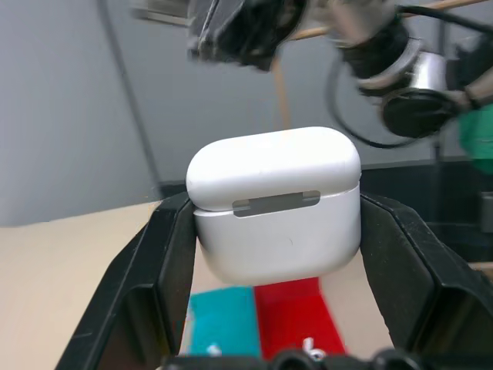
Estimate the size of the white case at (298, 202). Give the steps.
Actual span ≈ 4.7 cm
Edges: (196, 218), (359, 194)
Span in pixels = √((359 − 196)² + (218 − 194)²) = 165 px
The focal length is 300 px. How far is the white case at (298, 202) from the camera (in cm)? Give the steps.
Depth = focal length × actual span ÷ span in pixels = 300 × 4.7 ÷ 165 = 8.5 cm
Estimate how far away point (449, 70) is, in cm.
28.6
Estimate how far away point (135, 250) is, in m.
0.067
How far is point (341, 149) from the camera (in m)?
0.081
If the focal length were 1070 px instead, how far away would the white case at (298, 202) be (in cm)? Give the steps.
Depth = focal length × actual span ÷ span in pixels = 1070 × 4.7 ÷ 165 = 30.5 cm
